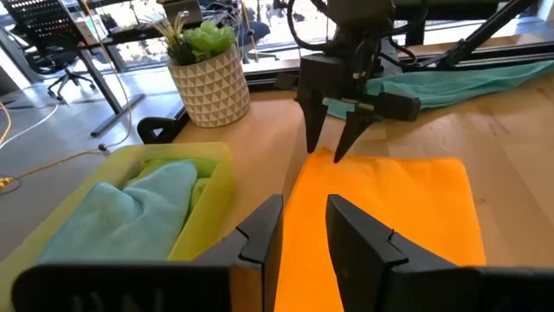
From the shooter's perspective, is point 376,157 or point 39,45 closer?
point 376,157

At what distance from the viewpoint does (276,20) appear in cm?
283.9

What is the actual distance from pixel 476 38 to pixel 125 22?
226.6 cm

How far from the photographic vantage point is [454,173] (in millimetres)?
341

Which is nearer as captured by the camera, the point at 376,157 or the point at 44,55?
the point at 376,157

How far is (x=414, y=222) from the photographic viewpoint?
11.98 inches

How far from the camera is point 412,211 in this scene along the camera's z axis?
0.315m

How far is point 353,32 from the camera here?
0.313m

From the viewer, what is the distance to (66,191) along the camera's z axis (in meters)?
2.074

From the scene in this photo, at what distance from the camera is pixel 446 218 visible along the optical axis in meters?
0.298

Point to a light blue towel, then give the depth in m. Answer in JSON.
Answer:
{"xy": [122, 217], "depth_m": 0.299}

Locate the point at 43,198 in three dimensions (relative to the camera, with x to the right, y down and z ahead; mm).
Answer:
(-1740, 292, 2044)

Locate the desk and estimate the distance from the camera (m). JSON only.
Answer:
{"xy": [511, 139], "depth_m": 0.375}

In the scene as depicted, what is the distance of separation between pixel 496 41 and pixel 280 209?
0.732 metres

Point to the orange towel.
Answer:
[381,212]

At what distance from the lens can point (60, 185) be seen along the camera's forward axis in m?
2.138

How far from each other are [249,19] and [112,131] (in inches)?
66.26

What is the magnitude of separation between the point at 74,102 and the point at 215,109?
3.886 meters

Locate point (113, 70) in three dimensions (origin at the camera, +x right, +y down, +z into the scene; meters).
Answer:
(-2.164, -1.157, 3.627)

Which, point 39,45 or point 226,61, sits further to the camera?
point 39,45
